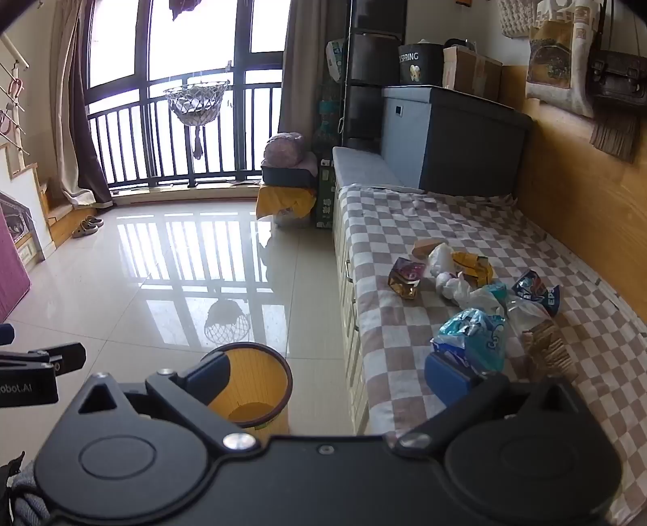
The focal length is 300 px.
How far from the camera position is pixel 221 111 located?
196.7cm

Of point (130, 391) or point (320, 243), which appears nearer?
point (130, 391)

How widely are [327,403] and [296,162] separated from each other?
1.350 metres

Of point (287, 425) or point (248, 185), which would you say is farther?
point (248, 185)

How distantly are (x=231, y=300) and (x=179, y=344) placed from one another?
32.4 centimetres

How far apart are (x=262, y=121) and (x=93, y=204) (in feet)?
5.452

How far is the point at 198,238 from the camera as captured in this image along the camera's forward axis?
5.760 ft

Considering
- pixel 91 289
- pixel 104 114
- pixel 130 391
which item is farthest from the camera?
pixel 104 114

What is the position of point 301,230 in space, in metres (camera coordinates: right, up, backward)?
(-0.190, 0.325, -1.897)

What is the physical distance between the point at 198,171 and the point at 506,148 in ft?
7.405

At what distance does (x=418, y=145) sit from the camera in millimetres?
870

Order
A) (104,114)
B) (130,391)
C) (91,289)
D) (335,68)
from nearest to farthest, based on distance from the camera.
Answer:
1. (130,391)
2. (91,289)
3. (335,68)
4. (104,114)

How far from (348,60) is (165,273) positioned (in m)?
1.473

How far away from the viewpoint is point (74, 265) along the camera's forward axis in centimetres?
144.9

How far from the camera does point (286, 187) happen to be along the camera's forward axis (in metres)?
1.705

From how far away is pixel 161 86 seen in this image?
176.8 centimetres

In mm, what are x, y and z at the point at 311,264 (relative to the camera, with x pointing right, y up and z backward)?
(-98, 87, -1570)

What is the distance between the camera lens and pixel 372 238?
0.636m

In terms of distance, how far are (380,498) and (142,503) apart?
4.1cm

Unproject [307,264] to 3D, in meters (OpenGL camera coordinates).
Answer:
(-0.122, 0.089, -1.578)

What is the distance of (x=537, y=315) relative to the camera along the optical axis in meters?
0.404

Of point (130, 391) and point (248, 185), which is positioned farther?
point (248, 185)

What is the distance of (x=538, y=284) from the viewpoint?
47.6 centimetres
